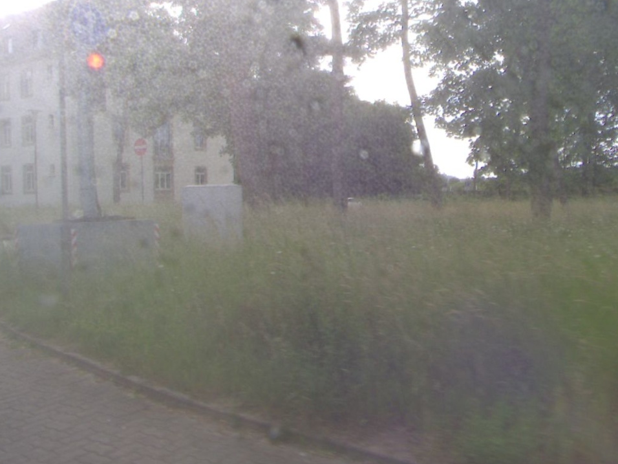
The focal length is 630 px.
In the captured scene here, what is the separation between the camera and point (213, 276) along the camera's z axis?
610 cm

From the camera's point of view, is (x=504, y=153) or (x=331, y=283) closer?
(x=331, y=283)

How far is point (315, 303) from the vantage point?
4.67 m

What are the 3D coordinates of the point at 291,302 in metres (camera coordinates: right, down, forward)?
(-0.11, 0.49, 4.61)

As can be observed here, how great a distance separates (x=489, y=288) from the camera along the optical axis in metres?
4.51

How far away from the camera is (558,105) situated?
18971 mm

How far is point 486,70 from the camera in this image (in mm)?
17348

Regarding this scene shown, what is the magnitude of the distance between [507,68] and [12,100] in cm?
4368

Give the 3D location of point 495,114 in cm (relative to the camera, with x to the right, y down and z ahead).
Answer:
(561, -340, 1848)

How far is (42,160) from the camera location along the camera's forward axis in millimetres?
49407

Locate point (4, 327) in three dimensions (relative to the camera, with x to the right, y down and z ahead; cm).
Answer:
(-337, 102, 753)

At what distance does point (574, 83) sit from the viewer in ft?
58.4

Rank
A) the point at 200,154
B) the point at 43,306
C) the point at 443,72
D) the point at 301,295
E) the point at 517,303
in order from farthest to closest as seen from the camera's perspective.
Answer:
the point at 200,154 > the point at 443,72 > the point at 43,306 > the point at 301,295 > the point at 517,303

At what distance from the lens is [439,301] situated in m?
4.44

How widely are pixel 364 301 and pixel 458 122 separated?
1426cm

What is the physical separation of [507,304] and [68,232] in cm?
542

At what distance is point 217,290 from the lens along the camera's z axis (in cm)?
619

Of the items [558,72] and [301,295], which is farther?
[558,72]

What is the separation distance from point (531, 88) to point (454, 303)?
1405 cm

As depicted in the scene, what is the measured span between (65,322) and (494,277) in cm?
457

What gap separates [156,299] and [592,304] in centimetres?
422

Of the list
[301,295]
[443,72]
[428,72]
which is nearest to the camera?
[301,295]

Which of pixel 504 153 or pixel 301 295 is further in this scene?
pixel 504 153
